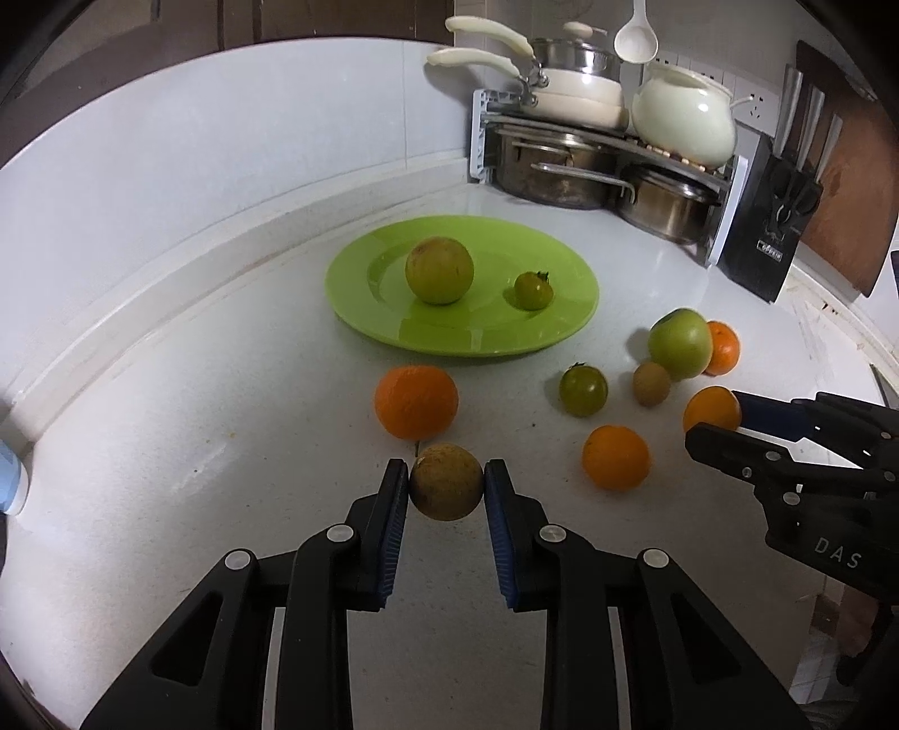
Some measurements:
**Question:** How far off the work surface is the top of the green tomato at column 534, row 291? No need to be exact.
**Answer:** 31 mm

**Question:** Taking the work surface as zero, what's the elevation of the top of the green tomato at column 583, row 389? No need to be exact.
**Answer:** 25 mm

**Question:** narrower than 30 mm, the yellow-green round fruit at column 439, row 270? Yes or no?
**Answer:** no

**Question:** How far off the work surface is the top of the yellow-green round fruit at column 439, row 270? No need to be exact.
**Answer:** 50 mm

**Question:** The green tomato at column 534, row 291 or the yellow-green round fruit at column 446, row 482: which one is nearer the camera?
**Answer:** the yellow-green round fruit

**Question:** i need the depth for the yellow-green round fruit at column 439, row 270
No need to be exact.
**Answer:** 224 mm

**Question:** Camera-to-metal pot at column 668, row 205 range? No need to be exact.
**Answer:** 368 mm

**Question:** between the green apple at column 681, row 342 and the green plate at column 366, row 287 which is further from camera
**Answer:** the green plate

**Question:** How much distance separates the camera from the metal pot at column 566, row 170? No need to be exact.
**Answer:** 363 mm

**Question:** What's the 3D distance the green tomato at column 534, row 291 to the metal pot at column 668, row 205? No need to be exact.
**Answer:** 340 mm

